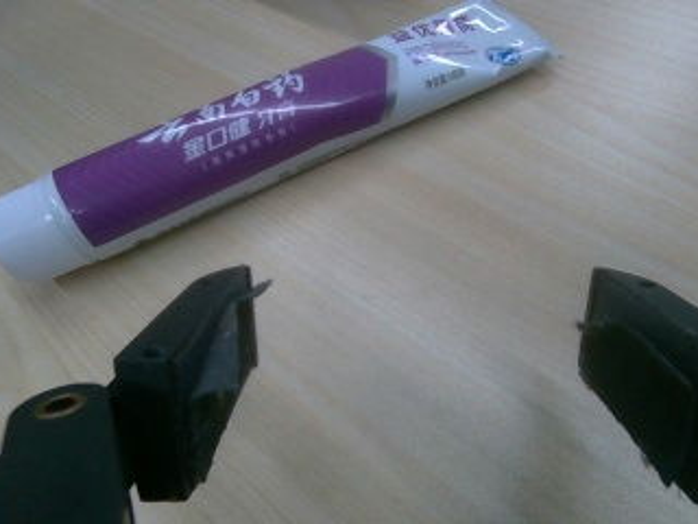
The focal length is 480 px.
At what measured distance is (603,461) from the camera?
109 millimetres

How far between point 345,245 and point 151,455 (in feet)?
0.31

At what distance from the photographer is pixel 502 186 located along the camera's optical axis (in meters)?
0.15

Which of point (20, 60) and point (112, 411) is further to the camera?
point (20, 60)

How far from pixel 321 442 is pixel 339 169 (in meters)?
0.09

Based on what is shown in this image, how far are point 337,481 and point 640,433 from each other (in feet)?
0.23

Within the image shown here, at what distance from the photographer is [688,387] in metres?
0.06

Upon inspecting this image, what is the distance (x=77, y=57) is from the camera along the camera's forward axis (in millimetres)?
226

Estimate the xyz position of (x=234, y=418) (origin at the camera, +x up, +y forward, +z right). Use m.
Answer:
(-0.042, 0.128, -0.030)

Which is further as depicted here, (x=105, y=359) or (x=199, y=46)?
(x=199, y=46)

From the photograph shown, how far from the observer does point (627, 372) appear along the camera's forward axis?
78 millimetres

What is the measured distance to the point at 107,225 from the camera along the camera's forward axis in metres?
0.14

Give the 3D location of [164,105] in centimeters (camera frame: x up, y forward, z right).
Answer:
(6.5, 20.0, -7.6)

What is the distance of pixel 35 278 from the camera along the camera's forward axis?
0.475ft

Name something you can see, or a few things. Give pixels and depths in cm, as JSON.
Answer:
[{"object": "tube", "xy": [241, 121], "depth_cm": 14.7}]

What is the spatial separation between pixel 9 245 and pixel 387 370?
0.11 m

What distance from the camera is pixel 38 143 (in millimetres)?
199

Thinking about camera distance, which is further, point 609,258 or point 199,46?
point 199,46
